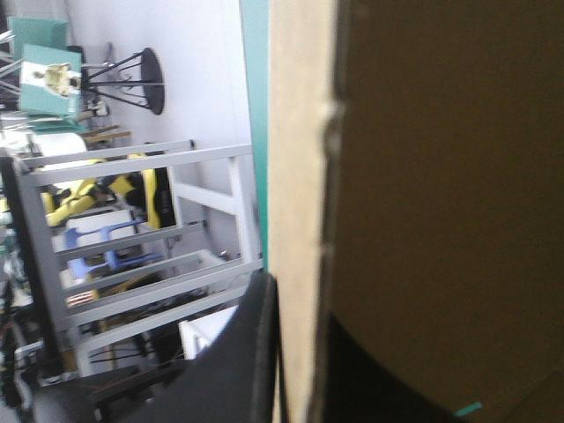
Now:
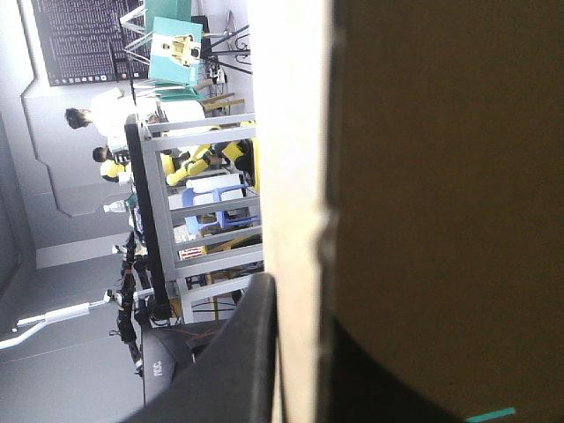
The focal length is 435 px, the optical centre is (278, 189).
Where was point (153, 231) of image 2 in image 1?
[38, 276]
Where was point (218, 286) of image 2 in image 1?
[116, 332]
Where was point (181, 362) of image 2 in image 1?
[84, 420]
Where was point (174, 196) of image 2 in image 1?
[56, 237]
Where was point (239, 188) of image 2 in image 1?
[130, 224]
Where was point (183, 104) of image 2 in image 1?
[61, 137]
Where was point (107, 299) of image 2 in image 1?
out of view
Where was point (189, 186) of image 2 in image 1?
[70, 226]
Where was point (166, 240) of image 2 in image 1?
[54, 285]
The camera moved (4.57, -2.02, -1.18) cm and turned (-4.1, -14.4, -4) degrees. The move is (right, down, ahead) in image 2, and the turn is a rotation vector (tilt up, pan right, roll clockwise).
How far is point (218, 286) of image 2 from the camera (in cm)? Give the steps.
Match in image 1: (116, 332)
Lens distortion: small
With the camera's turn undone = (116, 332) rotated by (4.1, 14.4, 4) degrees = (226, 284)
Disparity in x = 226 − 218 = 8 px, too small to triangulate
Estimated depth ≈ 178.9 cm
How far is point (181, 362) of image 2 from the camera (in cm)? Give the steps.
Match in image 1: (84, 420)
Lens distortion: small
With the camera's turn undone = (84, 420) rotated by (4.1, 14.4, 4) degrees = (195, 357)
Disparity in x = 195 − 181 = 14 px
Pixels from centre = 195 − 278 = -83 px
Depth = (focal length × move right − pixels from centre × move ahead) ÷ disparity = (435 × 4.57 − (-83) × (-1.18)) ÷ 14 = (1987.95 − 97.94) ÷ 14 = 1890.01 ÷ 14 = 135.0 cm
